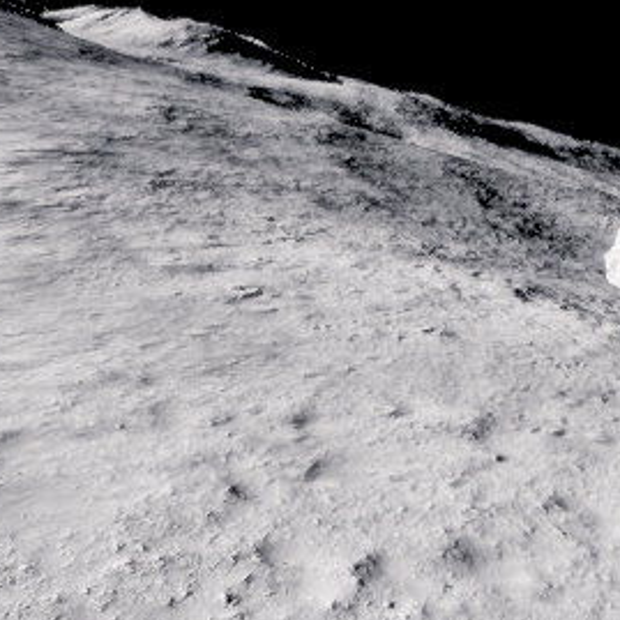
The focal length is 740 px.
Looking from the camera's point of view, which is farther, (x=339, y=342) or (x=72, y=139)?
(x=72, y=139)

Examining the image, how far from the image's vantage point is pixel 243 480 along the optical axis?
9.50m

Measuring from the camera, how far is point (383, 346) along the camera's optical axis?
17140 mm

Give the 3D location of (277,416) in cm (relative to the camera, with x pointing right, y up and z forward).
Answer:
(-48, -155, 1179)

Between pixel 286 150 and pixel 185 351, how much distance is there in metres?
62.0

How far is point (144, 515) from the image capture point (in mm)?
8436

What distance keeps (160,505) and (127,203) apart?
3203cm

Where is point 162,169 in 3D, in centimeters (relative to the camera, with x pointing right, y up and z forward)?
(-1059, 1035, 5263)

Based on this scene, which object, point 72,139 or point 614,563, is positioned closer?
point 614,563

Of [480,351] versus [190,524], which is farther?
[480,351]

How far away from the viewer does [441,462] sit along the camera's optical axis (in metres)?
10.7

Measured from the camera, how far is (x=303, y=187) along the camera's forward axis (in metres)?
58.1

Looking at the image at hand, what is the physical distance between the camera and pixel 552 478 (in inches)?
418

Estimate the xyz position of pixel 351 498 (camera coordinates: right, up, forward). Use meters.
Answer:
(0.52, -2.19, 9.30)

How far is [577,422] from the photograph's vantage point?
13250mm

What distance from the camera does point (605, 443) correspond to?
12.3 meters

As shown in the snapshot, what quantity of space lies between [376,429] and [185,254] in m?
17.1

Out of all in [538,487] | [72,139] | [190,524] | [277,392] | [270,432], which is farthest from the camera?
[72,139]

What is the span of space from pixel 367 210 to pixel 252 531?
156ft

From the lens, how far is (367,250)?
3696cm

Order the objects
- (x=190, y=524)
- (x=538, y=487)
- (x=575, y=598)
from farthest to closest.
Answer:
(x=538, y=487) → (x=190, y=524) → (x=575, y=598)

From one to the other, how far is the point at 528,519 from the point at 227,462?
380cm

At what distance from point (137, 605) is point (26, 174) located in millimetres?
40165
